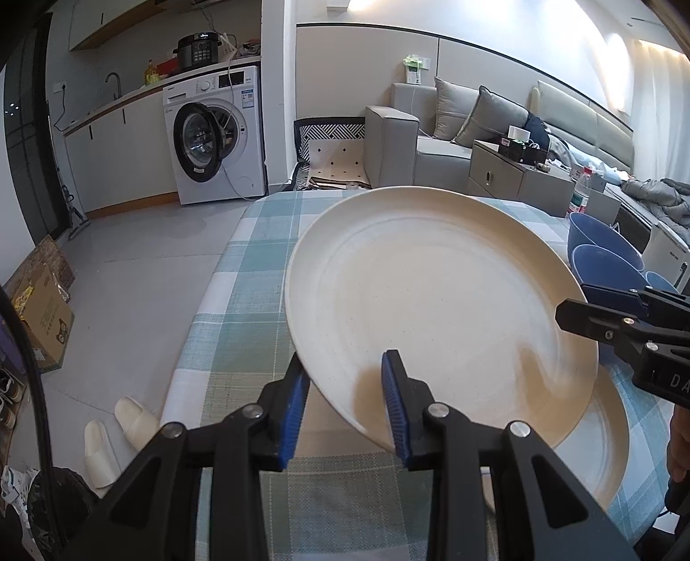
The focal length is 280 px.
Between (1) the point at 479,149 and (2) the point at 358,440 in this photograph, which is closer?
(2) the point at 358,440

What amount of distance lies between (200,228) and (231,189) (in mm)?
347

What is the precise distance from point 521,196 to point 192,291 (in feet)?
4.254

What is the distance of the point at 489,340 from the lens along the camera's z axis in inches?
5.71

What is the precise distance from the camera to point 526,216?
507 mm

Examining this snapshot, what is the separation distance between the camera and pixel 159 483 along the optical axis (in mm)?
41

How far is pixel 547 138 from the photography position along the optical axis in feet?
4.010

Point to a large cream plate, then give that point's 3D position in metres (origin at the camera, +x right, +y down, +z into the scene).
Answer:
(439, 303), at (0.058, 0.014, 0.161)

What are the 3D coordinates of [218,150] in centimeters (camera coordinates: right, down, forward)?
(-64.5, -66.8, 117.9)

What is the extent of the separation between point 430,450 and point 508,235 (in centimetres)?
18.6

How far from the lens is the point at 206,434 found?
6.7 centimetres

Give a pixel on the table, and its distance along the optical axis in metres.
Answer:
(243, 312), 0.276 metres

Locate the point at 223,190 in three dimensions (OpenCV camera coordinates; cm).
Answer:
(-76.1, -56.7, 154.1)

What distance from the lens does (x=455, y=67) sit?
1.510m

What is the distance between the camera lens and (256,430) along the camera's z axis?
0.070 meters

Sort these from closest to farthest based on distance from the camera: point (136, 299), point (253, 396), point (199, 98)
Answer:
point (253, 396) → point (136, 299) → point (199, 98)

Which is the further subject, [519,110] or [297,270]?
[519,110]

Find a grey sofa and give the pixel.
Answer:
[421, 138]

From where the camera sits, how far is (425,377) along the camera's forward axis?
12.9 cm

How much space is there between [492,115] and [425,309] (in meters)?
1.725
